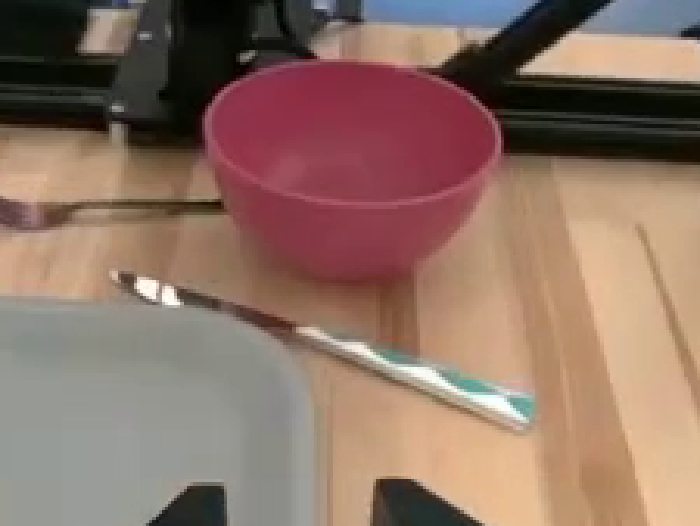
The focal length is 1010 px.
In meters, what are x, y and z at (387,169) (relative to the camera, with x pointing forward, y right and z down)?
(0.603, 0.019, -0.053)

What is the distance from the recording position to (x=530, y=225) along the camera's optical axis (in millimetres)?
616

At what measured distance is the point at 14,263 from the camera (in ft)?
1.767

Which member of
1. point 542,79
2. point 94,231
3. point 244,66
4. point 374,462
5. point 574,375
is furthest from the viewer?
point 542,79

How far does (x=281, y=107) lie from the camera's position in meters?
0.592

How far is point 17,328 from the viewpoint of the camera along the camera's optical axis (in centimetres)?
48.1

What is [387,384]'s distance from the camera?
490 mm

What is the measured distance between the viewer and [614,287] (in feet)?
1.879

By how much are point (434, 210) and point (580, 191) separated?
0.189 meters

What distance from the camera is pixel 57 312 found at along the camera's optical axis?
0.484m

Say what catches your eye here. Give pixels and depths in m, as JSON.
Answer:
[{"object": "fork", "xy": [88, 203], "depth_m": 0.592}]

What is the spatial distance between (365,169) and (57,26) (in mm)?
265

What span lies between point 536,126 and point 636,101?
0.269 feet

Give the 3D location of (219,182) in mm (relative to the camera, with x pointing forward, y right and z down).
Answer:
(513, -68, -40)

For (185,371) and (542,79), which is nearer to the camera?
(185,371)

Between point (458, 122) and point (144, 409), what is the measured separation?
241 millimetres

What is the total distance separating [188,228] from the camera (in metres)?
0.582

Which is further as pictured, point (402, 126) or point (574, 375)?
point (402, 126)
